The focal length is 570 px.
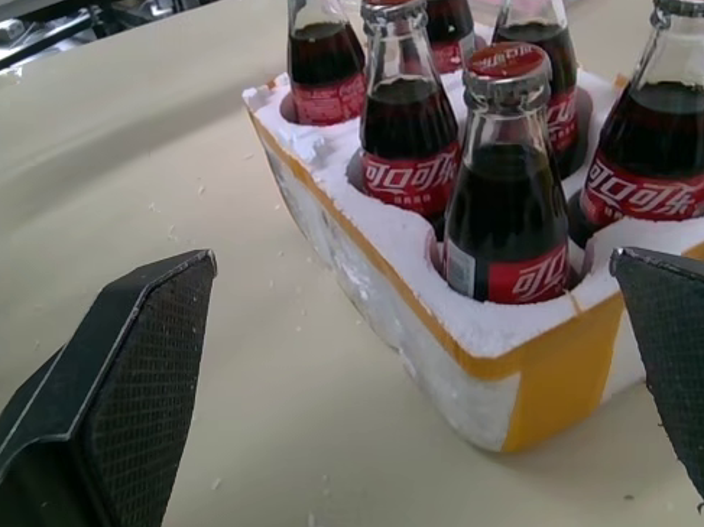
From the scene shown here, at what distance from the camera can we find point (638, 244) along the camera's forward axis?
0.230 m

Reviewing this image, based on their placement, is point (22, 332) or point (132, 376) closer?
point (132, 376)

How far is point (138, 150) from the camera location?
0.537 m

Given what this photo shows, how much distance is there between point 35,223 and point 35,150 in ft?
0.432

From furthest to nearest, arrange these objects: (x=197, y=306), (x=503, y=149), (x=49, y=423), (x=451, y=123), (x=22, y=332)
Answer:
(x=22, y=332)
(x=451, y=123)
(x=503, y=149)
(x=197, y=306)
(x=49, y=423)

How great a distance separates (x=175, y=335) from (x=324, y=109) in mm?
270

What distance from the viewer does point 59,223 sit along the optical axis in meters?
0.473

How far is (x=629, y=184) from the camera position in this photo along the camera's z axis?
23.5 centimetres

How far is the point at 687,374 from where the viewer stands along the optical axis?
8.3 centimetres

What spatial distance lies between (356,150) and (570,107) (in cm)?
11.2

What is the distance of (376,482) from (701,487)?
21.7 cm

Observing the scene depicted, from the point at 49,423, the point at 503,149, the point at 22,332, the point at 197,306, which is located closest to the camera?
the point at 49,423

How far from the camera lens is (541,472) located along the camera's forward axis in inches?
10.66

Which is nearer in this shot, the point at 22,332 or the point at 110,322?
the point at 110,322

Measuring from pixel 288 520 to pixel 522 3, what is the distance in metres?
0.269

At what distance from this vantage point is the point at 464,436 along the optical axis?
27.2 cm

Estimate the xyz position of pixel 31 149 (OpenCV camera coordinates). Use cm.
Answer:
(-33.4, -11.9, 57.2)

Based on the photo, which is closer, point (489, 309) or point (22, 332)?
point (489, 309)

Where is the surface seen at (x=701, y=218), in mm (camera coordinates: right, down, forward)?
(141, -18, 234)

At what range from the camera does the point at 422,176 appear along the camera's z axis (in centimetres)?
26.3

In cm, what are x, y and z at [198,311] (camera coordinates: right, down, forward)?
(-2.5, 0.8, 9.2)

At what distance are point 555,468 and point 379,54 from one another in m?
0.204

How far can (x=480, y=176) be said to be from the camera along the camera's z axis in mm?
202
